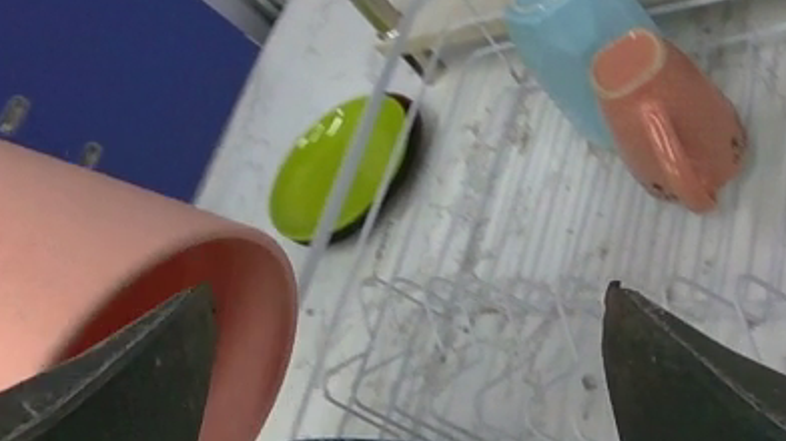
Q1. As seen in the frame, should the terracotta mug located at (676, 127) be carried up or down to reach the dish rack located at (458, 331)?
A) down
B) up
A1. A)

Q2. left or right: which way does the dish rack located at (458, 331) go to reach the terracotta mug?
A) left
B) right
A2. B)

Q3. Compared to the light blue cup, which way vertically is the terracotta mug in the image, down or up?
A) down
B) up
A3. A)

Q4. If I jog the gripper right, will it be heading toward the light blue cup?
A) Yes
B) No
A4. A)

